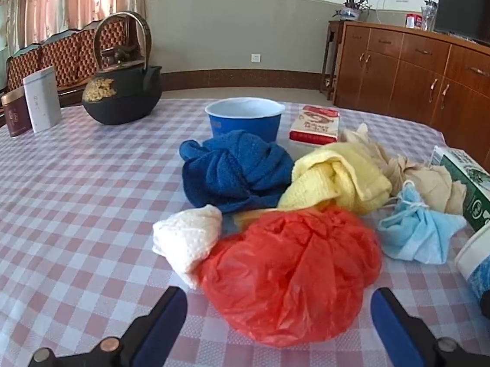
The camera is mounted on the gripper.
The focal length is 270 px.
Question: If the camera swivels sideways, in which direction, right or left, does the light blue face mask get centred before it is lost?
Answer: right

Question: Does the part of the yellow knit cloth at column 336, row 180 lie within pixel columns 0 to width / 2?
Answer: no

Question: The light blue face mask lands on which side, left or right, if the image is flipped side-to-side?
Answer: left

